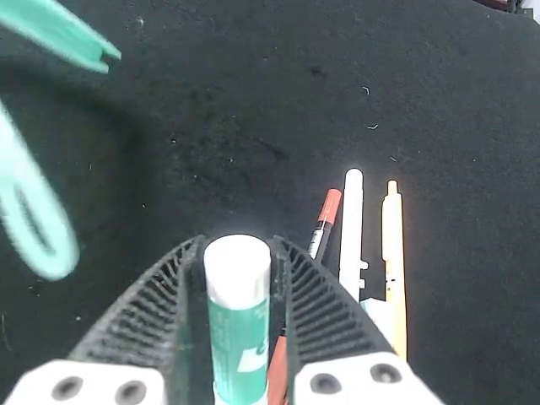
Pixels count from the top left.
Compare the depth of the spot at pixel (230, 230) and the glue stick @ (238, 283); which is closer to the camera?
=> glue stick @ (238, 283)
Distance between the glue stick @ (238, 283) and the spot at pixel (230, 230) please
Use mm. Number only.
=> 127
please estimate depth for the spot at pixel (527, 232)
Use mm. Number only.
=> 267
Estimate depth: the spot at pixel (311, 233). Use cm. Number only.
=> 25
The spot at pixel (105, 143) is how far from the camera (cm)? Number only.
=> 26
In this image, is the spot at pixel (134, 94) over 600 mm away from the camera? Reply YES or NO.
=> NO.
